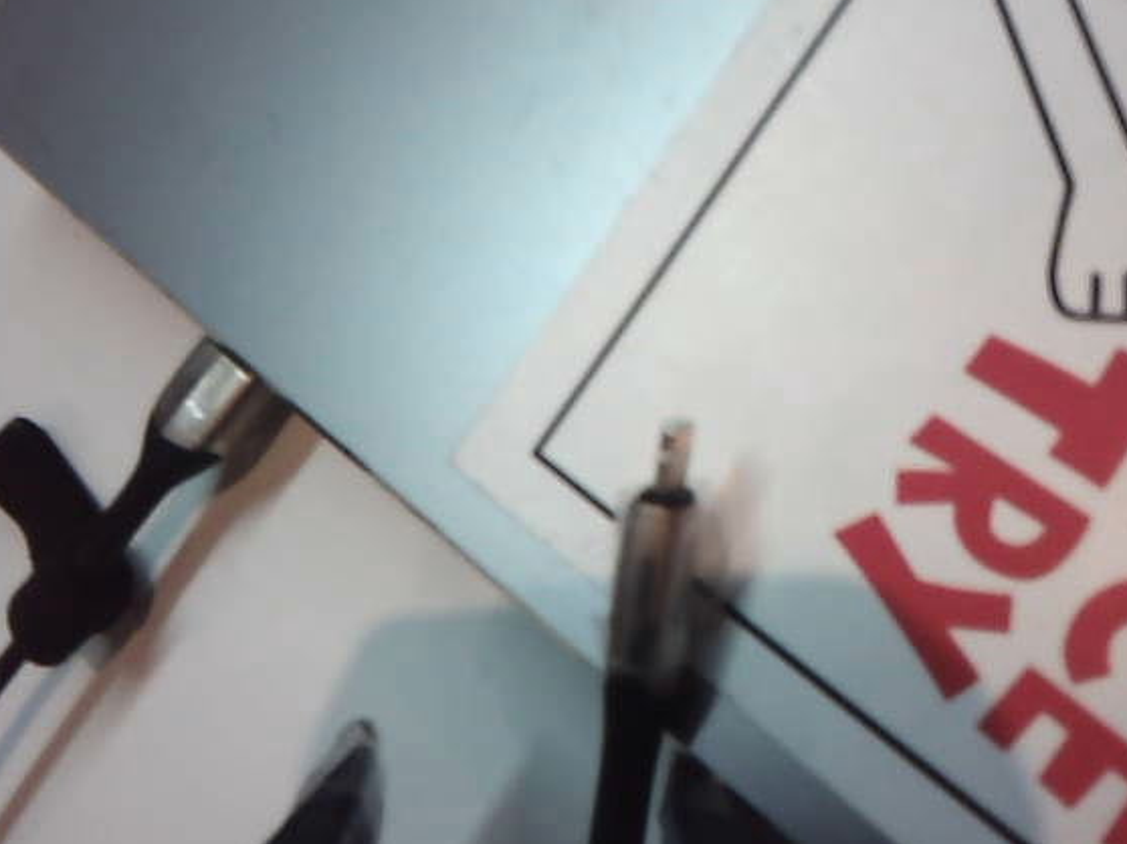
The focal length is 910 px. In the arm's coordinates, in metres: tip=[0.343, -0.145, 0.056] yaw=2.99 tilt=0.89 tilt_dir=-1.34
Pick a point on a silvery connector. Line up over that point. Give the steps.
Silvery connector: pixel (207, 392)
Going straight down, the gripper lands at: (614, 759)
Error right in the picture ≈ -0.057 m
Error up in the picture ≈ 0.049 m
Picture right, in the arm's axes = (cos(yaw), sin(yaw)) = (cos(2.99), sin(2.99)) = (-0.989, 0.151)
Picture up, in the arm's axes = (-sin(yaw), cos(yaw)) = (-0.151, -0.989)
Move = error right * picture right + error up * picture up = -0.057 * (-0.989, 0.151) + 0.049 * (-0.151, -0.989) = (0.049, -0.057) m
New position = tip + move = (0.343, -0.145) + (0.049, -0.057) = (0.392, -0.202) m
Length of the move = sqrt(0.049^2 + (-0.057)^2) = 0.075 m
Already lined up (within 0.02 m)? 0.075 >= 0.02, so no
